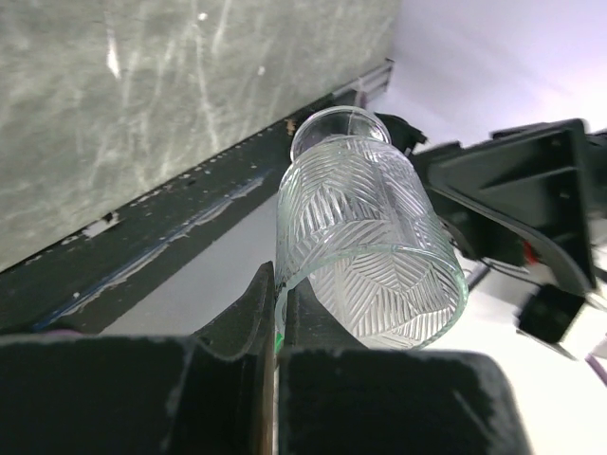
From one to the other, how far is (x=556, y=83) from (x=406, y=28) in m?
0.288

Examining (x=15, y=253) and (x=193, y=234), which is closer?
(x=15, y=253)

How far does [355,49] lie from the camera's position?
1.907 ft

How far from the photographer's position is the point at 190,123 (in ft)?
1.106

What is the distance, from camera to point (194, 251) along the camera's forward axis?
1.418ft

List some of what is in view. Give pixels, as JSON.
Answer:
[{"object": "wine glass", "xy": [365, 246]}]

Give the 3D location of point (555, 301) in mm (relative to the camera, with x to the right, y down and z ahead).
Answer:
(179, 51, 260)

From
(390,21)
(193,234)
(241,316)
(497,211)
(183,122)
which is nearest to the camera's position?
(241,316)

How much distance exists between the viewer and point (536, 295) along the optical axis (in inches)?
11.15

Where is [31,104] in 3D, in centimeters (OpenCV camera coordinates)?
(-15.9, -7.4, 21.5)

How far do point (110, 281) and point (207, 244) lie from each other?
133 mm

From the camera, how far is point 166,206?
358 millimetres

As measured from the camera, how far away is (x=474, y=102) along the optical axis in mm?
728

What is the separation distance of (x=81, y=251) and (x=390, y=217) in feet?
0.876

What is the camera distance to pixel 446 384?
1.26 inches

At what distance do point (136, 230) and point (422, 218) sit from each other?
0.282 m

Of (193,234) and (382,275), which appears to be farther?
(193,234)

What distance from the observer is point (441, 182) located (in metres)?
0.200
